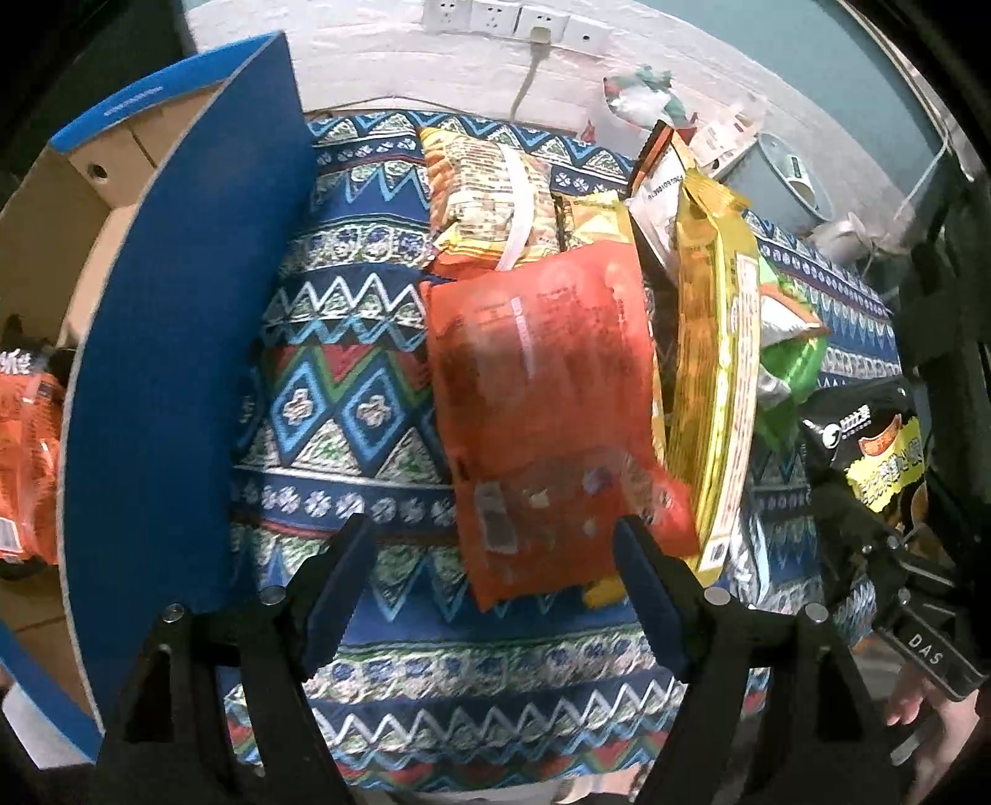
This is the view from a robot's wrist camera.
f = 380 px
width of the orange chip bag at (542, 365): 8.9 centimetres
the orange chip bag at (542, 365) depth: 15.2 centimetres
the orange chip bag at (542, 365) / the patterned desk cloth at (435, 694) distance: 16.1 centimetres
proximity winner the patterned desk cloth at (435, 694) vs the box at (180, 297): The box
